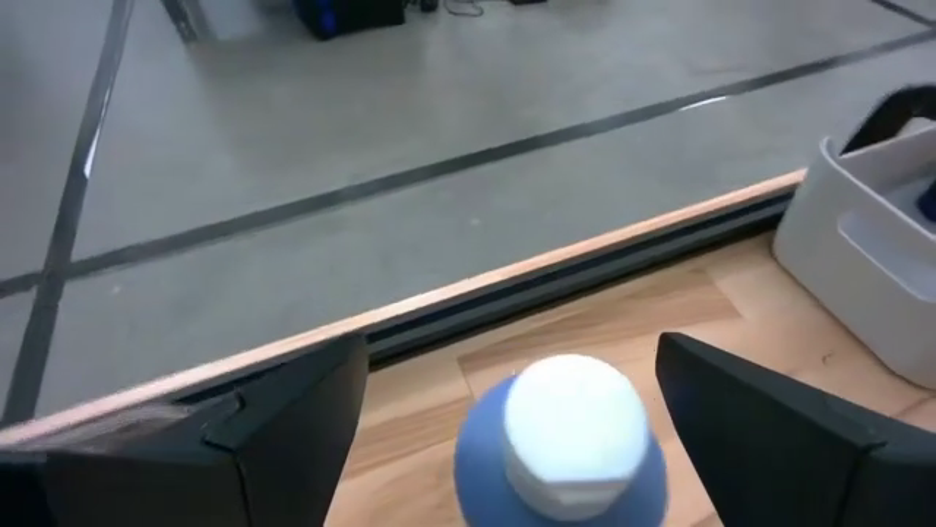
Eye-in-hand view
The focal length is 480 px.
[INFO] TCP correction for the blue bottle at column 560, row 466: 0.6 cm to the right, 0.6 cm down
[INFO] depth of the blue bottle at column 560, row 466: 8.3 cm
